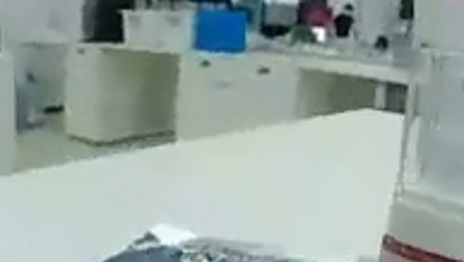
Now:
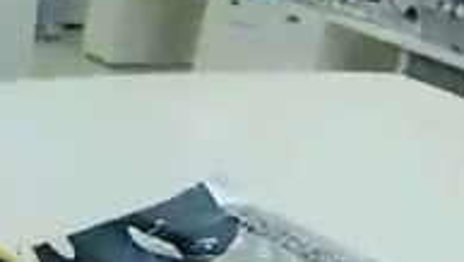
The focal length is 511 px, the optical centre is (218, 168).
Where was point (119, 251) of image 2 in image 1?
moved
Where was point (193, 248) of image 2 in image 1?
moved
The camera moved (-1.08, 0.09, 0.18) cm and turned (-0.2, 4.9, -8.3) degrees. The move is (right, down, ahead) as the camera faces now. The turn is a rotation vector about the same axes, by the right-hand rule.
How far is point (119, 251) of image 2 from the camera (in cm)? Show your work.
In image 1: it moved, so can't triangulate
Depth by eye ≈ 22.7 cm
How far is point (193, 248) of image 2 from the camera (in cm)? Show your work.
In image 1: it moved, so can't triangulate
Depth by eye ≈ 22.7 cm
